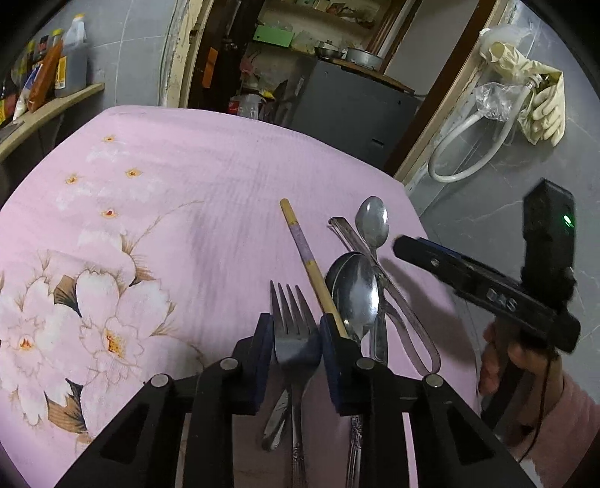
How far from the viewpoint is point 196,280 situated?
125 millimetres

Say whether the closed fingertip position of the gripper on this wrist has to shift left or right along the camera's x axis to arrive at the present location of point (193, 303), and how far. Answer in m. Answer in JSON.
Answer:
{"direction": "left", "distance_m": 0.056}

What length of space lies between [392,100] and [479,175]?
0.504 metres

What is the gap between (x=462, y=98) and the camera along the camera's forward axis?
37.8 centimetres

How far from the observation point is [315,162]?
9.72 inches

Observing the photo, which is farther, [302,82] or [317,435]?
[302,82]

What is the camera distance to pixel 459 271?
0.114 m

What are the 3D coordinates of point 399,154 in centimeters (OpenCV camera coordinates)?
(33.7, -35.3, 64.5)

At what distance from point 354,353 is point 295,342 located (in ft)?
0.120

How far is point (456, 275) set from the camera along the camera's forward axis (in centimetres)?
11.6

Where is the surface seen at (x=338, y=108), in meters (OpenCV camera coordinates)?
(0.162, -0.598, 0.747)

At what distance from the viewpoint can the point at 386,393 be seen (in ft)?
0.200

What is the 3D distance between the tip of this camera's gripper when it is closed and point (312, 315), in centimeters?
1.0

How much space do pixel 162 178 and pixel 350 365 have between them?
18.8 centimetres

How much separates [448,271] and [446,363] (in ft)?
0.283

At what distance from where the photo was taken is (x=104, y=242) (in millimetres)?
113

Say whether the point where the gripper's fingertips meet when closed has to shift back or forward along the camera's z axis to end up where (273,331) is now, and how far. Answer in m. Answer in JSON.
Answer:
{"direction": "back", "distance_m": 0.020}

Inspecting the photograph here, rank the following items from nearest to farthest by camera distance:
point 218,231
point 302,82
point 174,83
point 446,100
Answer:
point 218,231
point 174,83
point 446,100
point 302,82

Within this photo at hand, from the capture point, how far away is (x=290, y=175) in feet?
0.713

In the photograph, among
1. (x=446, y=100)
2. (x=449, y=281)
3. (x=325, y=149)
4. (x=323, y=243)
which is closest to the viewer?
(x=449, y=281)

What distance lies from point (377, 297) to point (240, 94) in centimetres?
159.9

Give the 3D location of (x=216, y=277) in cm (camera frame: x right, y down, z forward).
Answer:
(-4.7, 0.9, 13.1)

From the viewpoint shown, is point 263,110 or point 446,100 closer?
point 446,100

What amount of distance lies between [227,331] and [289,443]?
6.8 centimetres

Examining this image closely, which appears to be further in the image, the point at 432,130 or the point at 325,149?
the point at 432,130

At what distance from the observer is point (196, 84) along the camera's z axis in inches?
18.09

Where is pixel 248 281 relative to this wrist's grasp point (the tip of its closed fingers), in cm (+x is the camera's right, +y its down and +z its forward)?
(-2.9, -2.3, 0.6)
